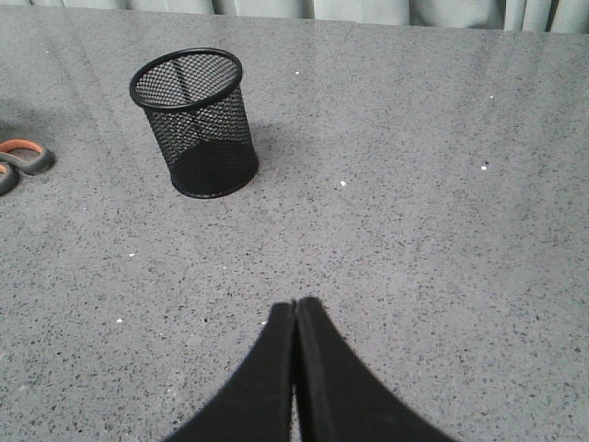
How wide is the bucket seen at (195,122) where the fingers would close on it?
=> roughly 7.4 centimetres
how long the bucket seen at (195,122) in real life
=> I'd guess 12.4 centimetres.
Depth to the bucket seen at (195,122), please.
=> I'd estimate 33.5 centimetres.
